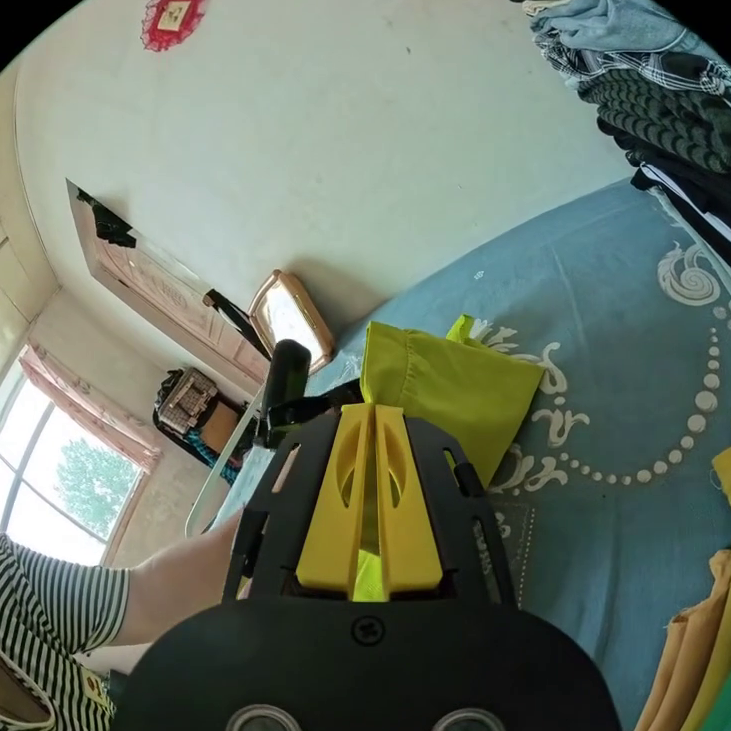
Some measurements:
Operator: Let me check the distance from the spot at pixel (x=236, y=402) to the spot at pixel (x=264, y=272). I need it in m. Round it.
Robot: Close to 1.97 m.
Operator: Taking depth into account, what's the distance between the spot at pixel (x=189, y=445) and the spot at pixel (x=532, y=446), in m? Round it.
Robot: It's about 2.93 m.
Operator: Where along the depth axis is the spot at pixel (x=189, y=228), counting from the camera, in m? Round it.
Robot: Looks like 1.01 m.
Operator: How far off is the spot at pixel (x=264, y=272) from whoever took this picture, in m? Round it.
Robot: Maybe 1.07 m.
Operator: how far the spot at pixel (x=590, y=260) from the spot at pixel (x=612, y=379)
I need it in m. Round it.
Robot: I get 0.22 m.
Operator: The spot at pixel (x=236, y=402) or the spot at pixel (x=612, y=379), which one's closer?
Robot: the spot at pixel (x=612, y=379)
